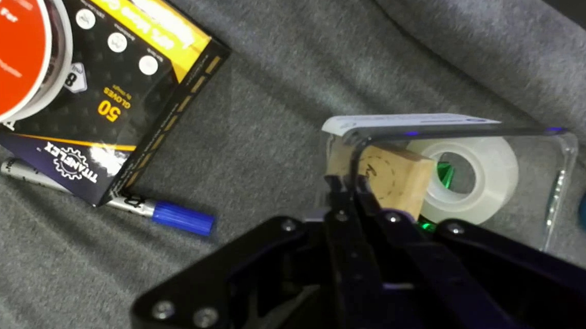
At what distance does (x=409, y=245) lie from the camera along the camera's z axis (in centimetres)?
10.6

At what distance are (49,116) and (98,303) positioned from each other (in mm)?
172

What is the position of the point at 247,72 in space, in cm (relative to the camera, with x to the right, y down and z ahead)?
(-3.4, -6.8, 27.5)

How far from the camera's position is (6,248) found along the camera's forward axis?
0.978 ft

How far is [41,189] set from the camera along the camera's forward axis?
284 millimetres

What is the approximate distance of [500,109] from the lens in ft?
0.934

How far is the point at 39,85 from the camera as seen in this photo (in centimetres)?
19.1

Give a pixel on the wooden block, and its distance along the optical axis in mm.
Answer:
[396,180], 205 mm

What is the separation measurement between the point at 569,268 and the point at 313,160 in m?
0.198

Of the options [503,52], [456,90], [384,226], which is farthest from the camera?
[456,90]

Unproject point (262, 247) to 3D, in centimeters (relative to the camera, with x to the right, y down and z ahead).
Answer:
(-0.9, 2.4, 10.8)

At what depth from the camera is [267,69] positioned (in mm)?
273

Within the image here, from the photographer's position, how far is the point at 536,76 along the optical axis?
251mm

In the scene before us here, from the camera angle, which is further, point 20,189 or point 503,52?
point 20,189

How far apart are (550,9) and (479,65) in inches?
2.26

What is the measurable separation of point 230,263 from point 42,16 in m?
0.172

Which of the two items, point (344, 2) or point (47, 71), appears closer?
point (47, 71)

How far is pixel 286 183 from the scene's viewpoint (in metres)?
0.294

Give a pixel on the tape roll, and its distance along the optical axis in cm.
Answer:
(496, 180), 21.5 cm
